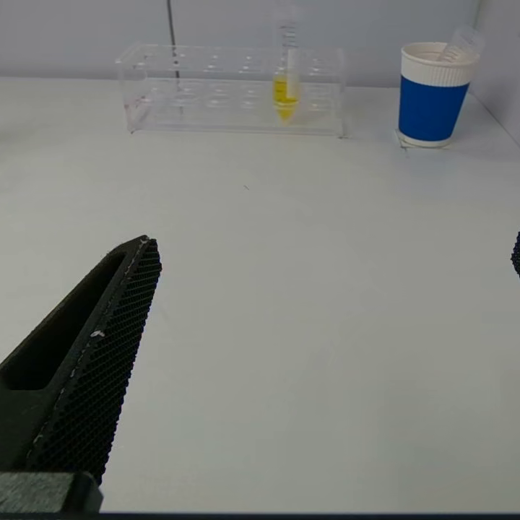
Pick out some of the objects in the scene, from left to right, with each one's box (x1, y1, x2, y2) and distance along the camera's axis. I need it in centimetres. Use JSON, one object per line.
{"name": "clear plastic tube rack", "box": [116, 43, 345, 136], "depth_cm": 57.4}
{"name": "tube with yellow liquid", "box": [273, 1, 300, 124], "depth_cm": 49.4}
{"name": "blue and white paper cup", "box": [399, 42, 479, 147], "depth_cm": 46.2}

